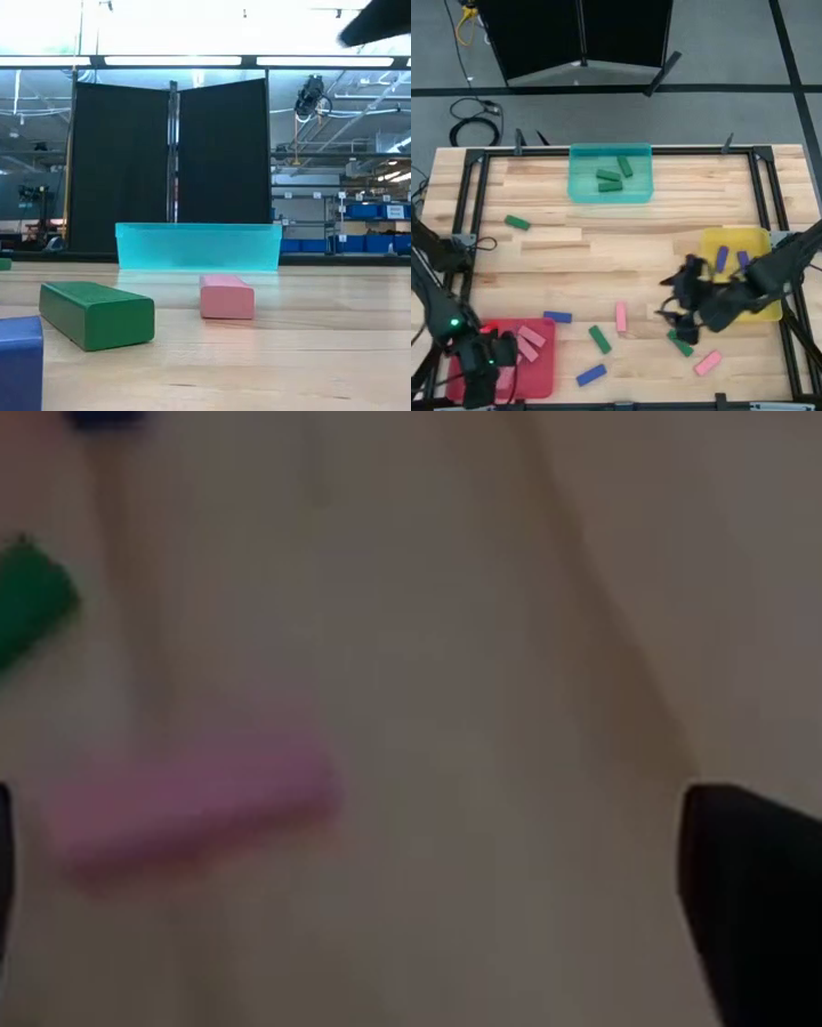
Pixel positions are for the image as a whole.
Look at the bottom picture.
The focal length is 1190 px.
How much jaw opening does the pink block near column 189, row 798 require?
3.0 centimeters.

Checking: how far is the pink block near column 189, row 798 from my camera right now?
30.0 centimeters.

Quick question, how long is the pink block near column 189, row 798?
7.4 centimeters.

